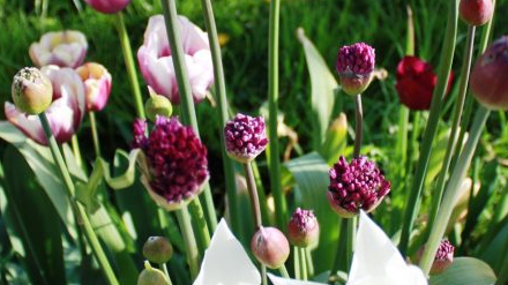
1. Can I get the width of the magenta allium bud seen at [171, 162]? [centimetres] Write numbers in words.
four centimetres
